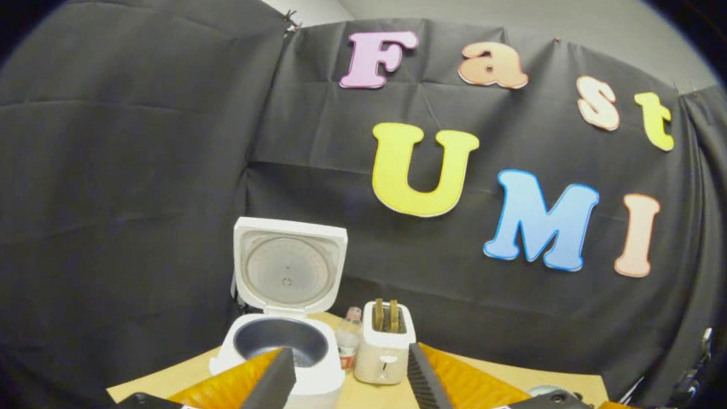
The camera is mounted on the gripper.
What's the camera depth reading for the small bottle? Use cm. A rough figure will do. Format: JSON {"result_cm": 61}
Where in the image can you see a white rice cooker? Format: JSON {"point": [315, 400]}
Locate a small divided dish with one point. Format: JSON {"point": null}
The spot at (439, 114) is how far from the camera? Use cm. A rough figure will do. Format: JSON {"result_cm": 89}
